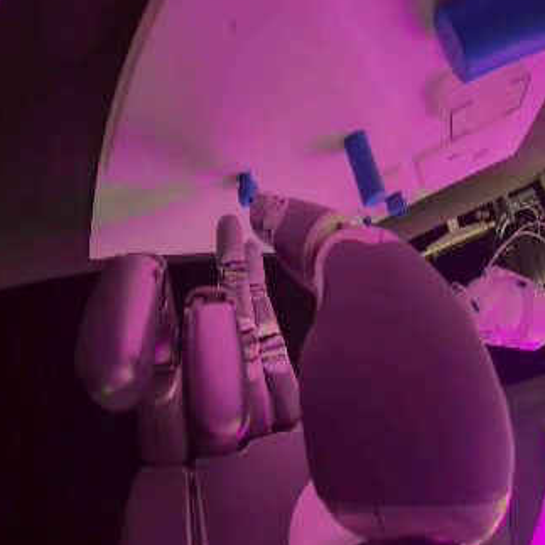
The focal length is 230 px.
Looking through the camera, pixel (x=368, y=127) is about 14 cm away.
Seen from the camera, pixel (x=404, y=159) lies at a depth of 19 cm.
When pixel (x=333, y=196) and pixel (x=294, y=85) are compared by distance to the camera, the closer is pixel (x=294, y=85).
Of pixel (x=277, y=178) and pixel (x=461, y=76), the camera is farther from pixel (x=277, y=178).
